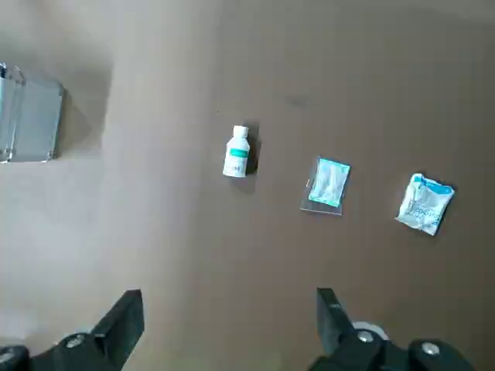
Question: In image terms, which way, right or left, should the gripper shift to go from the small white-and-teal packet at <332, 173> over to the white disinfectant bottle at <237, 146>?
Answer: left

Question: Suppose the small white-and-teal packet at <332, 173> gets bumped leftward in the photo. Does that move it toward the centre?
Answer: yes

